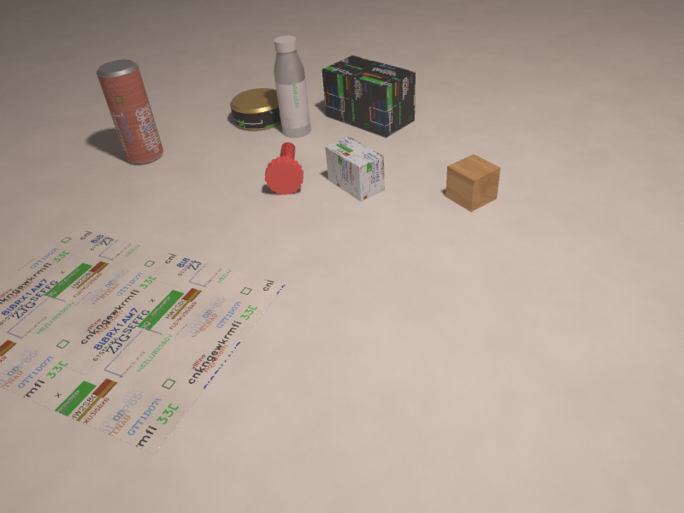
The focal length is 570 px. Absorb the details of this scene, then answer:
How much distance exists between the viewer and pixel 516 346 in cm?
50.3

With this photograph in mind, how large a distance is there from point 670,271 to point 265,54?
845 mm

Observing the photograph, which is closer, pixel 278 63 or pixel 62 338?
pixel 62 338

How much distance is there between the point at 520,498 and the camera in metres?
0.397

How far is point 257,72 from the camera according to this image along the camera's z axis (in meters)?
1.053

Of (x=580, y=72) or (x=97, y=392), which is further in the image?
(x=580, y=72)

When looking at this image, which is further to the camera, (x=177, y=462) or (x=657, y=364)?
(x=657, y=364)

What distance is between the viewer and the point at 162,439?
1.488 feet

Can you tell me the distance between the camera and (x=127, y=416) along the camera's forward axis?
0.472m

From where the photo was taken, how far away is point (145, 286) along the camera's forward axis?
60.0 cm

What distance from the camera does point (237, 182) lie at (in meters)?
0.752

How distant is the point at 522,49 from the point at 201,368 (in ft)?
2.830

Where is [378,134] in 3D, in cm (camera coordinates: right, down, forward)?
(5.3, -17.7, 82.7)

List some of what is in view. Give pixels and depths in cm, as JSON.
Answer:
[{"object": "box", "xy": [369, 95], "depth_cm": 79.9}, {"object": "block", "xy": [472, 182], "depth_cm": 64.1}, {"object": "can", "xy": [256, 109], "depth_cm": 84.4}]

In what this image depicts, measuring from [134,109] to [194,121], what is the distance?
0.513ft

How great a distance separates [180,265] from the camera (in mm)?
624

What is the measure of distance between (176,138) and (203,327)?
1.374 ft

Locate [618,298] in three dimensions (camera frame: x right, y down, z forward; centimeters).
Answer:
(26.3, 4.0, 54.0)
